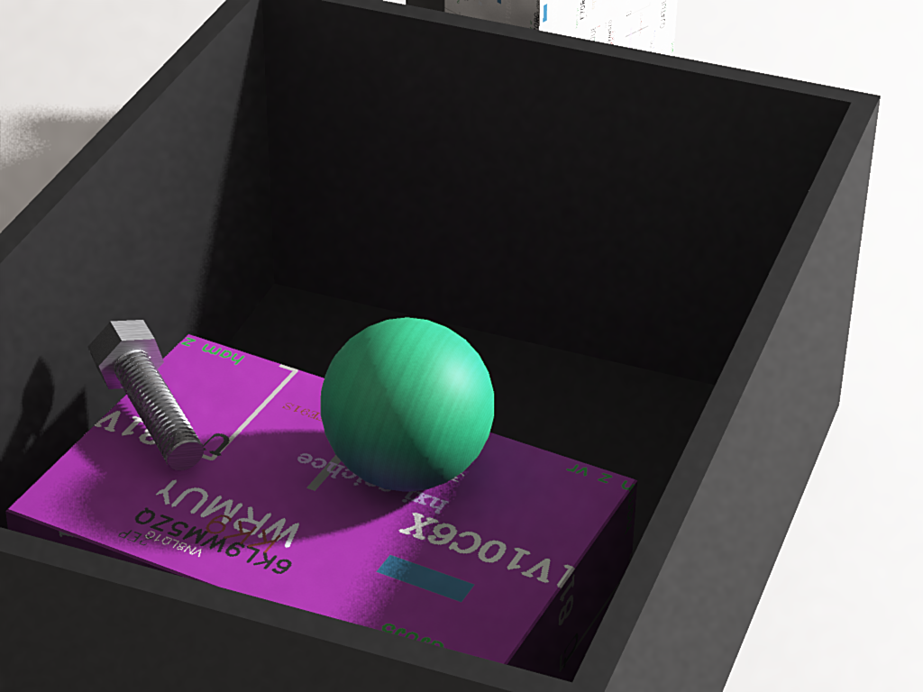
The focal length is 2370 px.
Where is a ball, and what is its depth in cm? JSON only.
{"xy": [406, 405], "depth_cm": 87.5}
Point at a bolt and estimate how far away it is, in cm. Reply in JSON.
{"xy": [146, 388], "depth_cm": 93.9}
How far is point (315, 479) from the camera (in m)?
0.924
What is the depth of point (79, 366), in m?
1.003
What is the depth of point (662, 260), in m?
1.103
